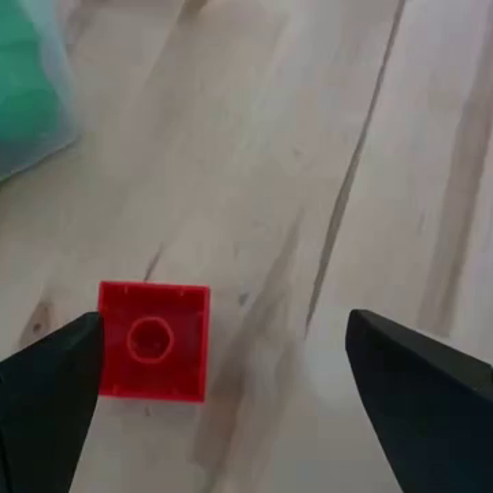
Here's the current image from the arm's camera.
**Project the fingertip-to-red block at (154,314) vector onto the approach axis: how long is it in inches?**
roughly 0.7 inches

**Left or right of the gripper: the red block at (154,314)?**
left

